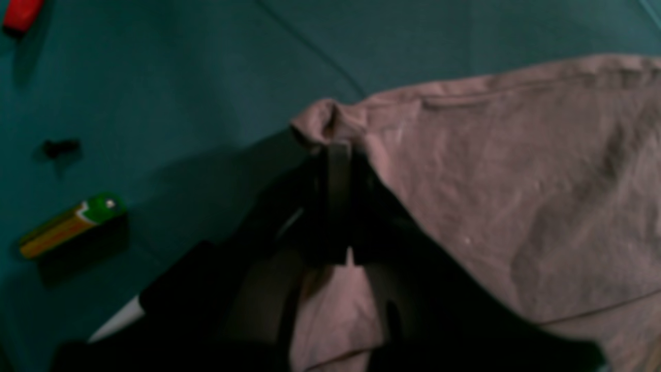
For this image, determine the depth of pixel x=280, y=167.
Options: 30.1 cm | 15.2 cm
15.2 cm
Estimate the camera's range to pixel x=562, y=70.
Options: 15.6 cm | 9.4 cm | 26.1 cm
15.6 cm
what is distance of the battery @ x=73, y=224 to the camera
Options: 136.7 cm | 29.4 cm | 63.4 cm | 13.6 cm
13.6 cm
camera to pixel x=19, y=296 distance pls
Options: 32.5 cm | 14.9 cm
14.9 cm
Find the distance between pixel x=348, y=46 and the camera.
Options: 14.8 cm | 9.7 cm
14.8 cm
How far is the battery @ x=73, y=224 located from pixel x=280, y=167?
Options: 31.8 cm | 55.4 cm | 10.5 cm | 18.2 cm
10.5 cm
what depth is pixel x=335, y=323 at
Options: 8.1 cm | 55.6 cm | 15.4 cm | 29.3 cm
15.4 cm
